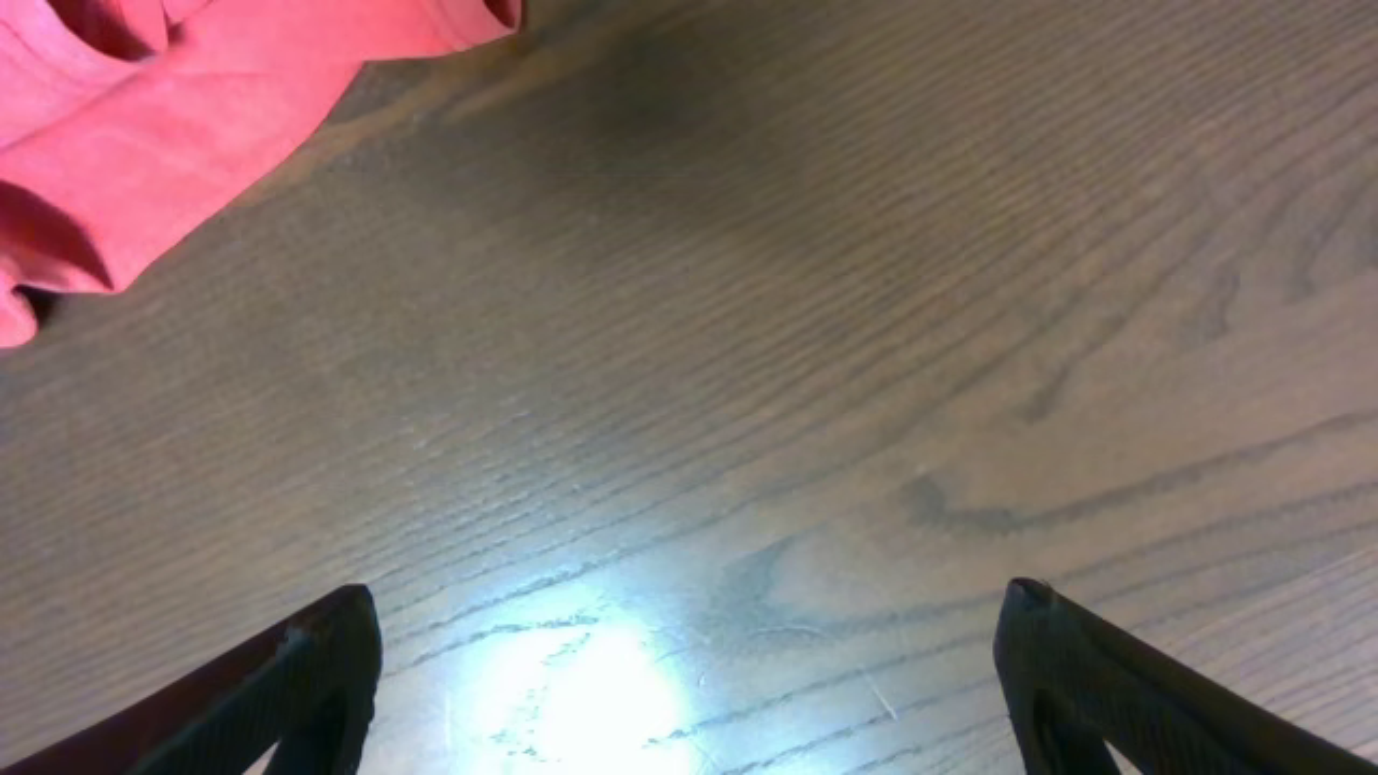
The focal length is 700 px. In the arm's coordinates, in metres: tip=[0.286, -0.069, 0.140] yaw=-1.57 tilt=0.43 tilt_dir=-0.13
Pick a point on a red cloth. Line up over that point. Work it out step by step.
Red cloth: at (164, 93)
Where the gripper would land: (658, 483)
Gap right in the image ≈ -0.166 m
Gap up in the image ≈ 0.131 m
Image right, in the arm's axes = (cos(yaw), sin(yaw)) = (cos(-1.57), sin(-1.57)) = (0.001, -1.000)
Image up, in the arm's axes = (-sin(yaw), cos(yaw)) = (1.000, 0.001)
Move = gap right × image right + gap up × image up = -0.166 × (0.001, -1.000) + 0.131 × (1.000, 0.001) = (0.131, 0.166) m
Goal = tip + move = (0.286, -0.069) + (0.131, 0.166) = (0.417, 0.097) m
Distance to move = √(0.131² + 0.166²) = 0.211 m
Lined up before the move (within 0.02 m)? 0.211 ≥ 0.02, so no
